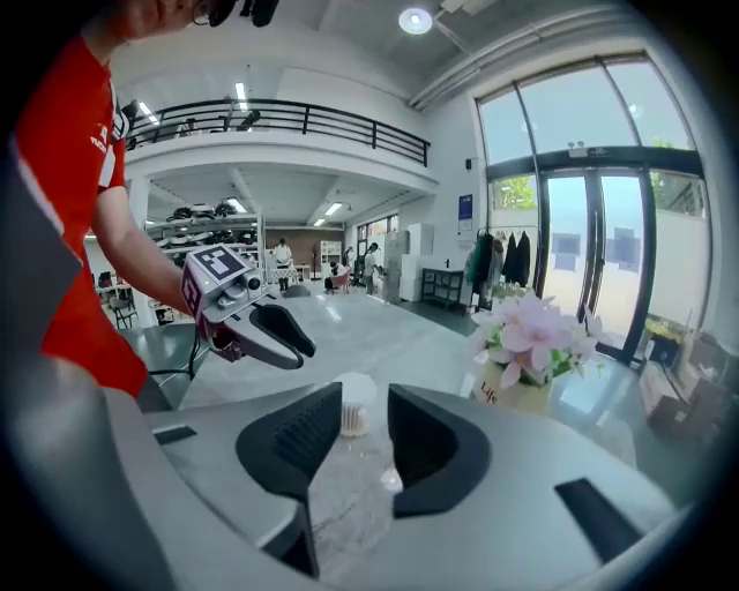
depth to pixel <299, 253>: 204.8 inches
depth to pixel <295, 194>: 132.5 inches
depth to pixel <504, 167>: 70.0 inches
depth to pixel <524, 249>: 66.2 inches
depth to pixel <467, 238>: 94.4 inches
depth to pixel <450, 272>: 98.5 inches
